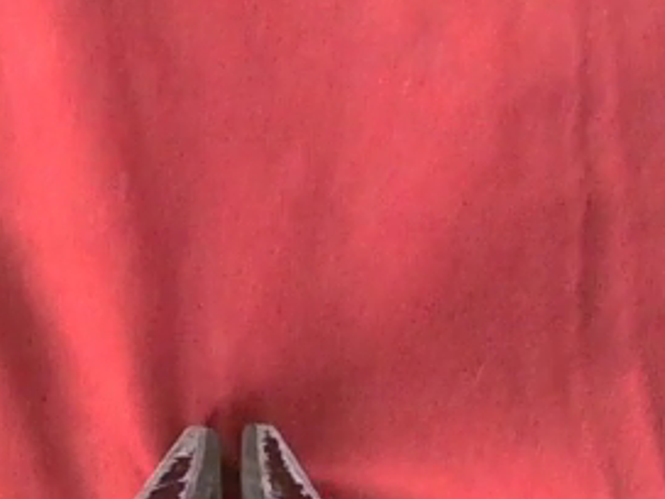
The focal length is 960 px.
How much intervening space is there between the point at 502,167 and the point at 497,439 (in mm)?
41

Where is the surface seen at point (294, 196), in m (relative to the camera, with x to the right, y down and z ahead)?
(-0.006, -0.007, 0.135)

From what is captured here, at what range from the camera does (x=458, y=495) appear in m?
0.15

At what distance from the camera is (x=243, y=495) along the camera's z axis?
0.416 ft

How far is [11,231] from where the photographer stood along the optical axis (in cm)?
13.8

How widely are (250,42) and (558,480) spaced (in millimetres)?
78

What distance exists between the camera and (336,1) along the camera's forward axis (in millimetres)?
128

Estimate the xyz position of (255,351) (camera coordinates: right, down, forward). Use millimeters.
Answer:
(-12, 15, 141)

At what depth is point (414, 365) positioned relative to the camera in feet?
0.46

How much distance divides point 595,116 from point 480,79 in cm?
1.6

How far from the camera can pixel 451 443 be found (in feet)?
0.47

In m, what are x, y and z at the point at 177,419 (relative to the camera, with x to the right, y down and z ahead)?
(-0.024, 0.026, 0.146)

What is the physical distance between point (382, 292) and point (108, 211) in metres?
0.04

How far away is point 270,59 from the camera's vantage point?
0.428 feet

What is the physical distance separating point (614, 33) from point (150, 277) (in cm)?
7.1

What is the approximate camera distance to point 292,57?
5.13 inches

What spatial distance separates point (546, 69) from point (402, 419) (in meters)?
0.05

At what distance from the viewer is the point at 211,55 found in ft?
0.43
